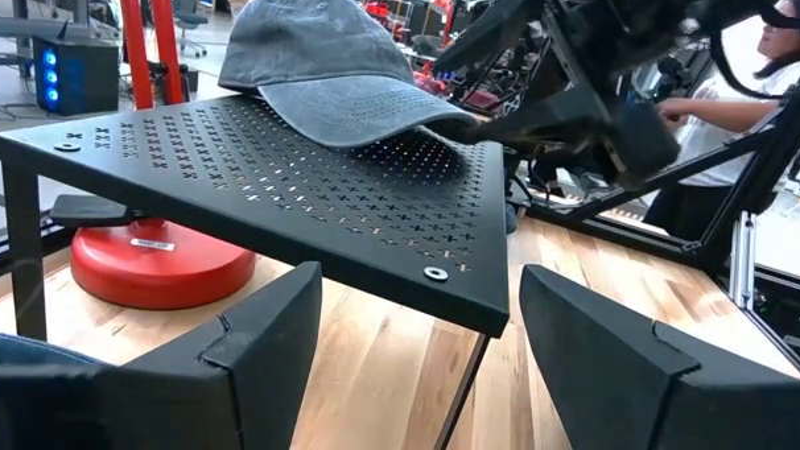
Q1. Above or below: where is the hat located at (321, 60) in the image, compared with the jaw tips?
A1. above

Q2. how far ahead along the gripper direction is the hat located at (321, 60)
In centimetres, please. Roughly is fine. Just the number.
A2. 25

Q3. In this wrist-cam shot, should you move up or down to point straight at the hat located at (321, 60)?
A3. up

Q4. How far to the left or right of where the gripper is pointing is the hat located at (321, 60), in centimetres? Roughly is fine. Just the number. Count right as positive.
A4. -6

